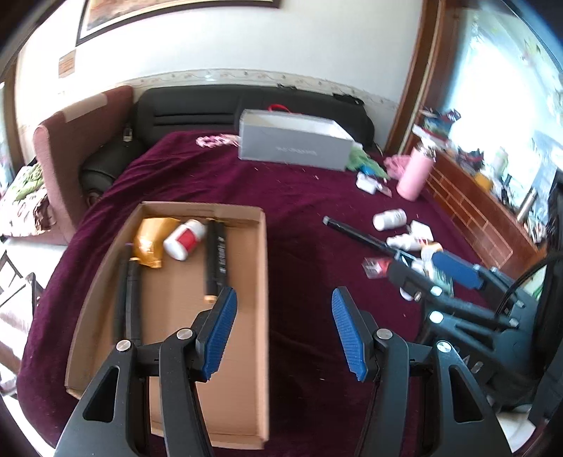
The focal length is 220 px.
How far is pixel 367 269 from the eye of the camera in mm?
304

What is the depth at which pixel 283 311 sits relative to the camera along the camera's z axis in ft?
0.792

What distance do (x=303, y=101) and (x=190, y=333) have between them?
5.113 ft

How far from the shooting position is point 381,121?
155.5 centimetres

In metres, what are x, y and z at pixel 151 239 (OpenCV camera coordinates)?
(-0.171, 0.002, 0.245)

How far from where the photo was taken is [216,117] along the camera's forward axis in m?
1.223

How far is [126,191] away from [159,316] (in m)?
0.274

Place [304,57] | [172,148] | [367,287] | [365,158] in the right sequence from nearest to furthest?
[367,287] → [172,148] → [365,158] → [304,57]

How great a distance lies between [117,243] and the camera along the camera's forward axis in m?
0.223

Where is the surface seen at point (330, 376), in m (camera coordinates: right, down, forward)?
(0.050, 0.146, 0.189)

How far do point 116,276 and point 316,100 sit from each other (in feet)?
5.074

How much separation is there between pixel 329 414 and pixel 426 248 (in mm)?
323

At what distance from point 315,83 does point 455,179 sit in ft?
3.946

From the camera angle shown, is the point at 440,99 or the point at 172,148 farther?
the point at 440,99

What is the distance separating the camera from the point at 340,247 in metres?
0.336

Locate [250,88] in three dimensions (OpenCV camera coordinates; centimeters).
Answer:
(-22.2, -102.1, 121.0)

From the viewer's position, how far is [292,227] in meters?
0.350

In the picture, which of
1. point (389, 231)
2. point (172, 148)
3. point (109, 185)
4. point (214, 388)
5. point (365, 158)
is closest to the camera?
point (214, 388)

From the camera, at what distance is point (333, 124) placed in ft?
1.935

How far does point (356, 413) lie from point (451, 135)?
1.501m

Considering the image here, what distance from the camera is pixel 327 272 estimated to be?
29.5 centimetres

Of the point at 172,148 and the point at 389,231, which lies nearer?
the point at 389,231
